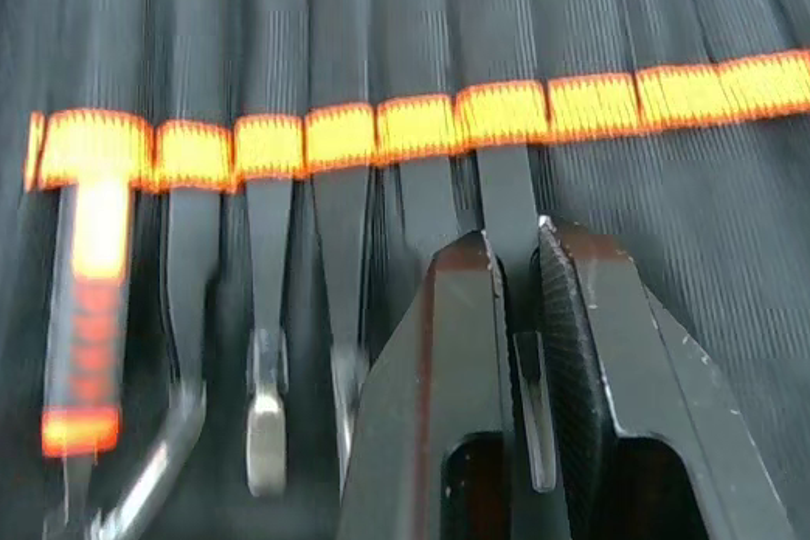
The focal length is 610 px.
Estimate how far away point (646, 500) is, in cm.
6.1
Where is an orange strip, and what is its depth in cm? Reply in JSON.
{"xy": [193, 149], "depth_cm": 10.7}
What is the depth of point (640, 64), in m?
0.11
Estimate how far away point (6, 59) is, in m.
0.11
